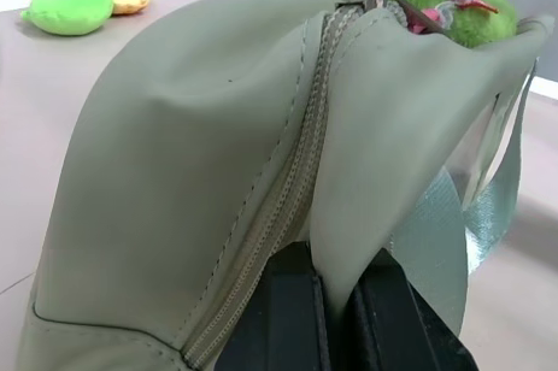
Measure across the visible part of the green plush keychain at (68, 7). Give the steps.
True size ~ 8.6 cm
Edges: (29, 7), (112, 7)
Size in pixels = 112 - 29 = 83 px
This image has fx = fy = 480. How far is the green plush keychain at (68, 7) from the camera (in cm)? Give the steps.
Distance from the camera = focal length * true size / size in pixels = 480 * 8.6 / 83 = 49.7 cm
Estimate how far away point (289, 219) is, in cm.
10.0
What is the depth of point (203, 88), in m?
0.104
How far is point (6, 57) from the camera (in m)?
0.450
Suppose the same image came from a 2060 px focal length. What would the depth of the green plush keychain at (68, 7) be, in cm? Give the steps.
Distance from the camera = focal length * true size / size in pixels = 2060 * 8.6 / 83 = 213.4 cm
